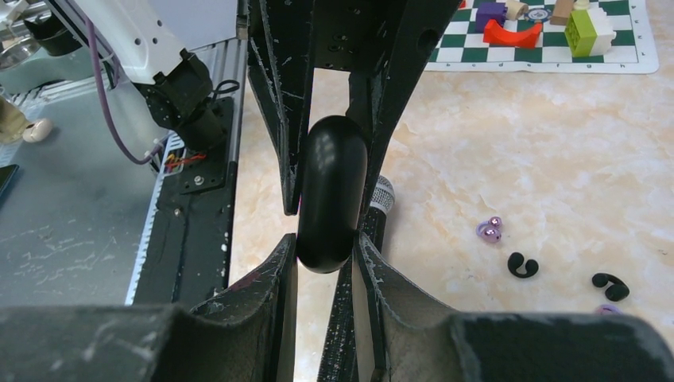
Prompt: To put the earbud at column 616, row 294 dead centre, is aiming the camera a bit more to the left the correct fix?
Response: No

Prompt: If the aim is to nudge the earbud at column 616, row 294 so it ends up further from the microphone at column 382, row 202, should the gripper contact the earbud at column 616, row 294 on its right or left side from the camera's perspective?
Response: Left

